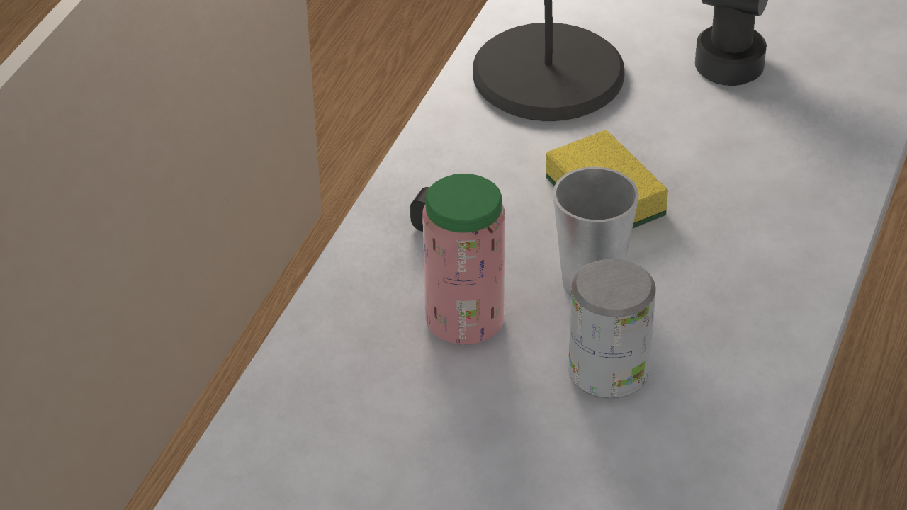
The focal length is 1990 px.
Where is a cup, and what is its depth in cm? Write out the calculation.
Pixel: (593, 217)
Opposite edges: (557, 233), (632, 225)
Apparent size = √((632 − 557)² + (233 − 225)²) = 75 px
Physical size ≈ 7.0 cm
Depth = focal length × physical size / apparent size = 1990 × 7.0 / 75 = 185.7 cm
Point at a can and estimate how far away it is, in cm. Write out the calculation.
Pixel: (611, 328)
Opposite edges: (606, 397), (615, 259)
Apparent size = √((615 − 606)² + (397 − 259)²) = 138 px
Physical size ≈ 12.6 cm
Depth = focal length × physical size / apparent size = 1990 × 12.6 / 138 = 181.7 cm
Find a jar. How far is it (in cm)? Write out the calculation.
Pixel: (464, 258)
Opposite edges: (463, 173), (463, 343)
Apparent size = 343 − 173 = 170 px
Physical size ≈ 16.2 cm
Depth = focal length × physical size / apparent size = 1990 × 16.2 / 170 = 189.6 cm
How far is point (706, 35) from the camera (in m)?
2.150
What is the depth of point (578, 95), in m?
2.101
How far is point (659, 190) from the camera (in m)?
1.958
